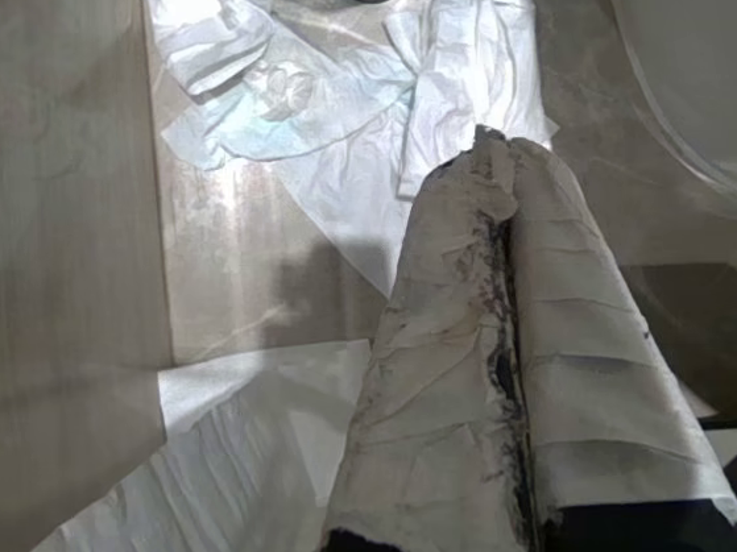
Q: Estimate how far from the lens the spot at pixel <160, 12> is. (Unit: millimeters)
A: Roughly 599 millimeters
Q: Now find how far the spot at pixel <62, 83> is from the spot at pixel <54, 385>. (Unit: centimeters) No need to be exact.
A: Roughly 17 centimeters
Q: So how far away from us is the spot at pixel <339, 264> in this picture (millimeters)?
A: Roughly 615 millimeters
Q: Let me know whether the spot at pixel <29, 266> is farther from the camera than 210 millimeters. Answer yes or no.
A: Yes
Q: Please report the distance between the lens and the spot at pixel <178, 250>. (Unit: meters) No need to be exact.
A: Roughly 0.62 meters
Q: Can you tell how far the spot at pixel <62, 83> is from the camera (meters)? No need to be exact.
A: Roughly 0.48 meters
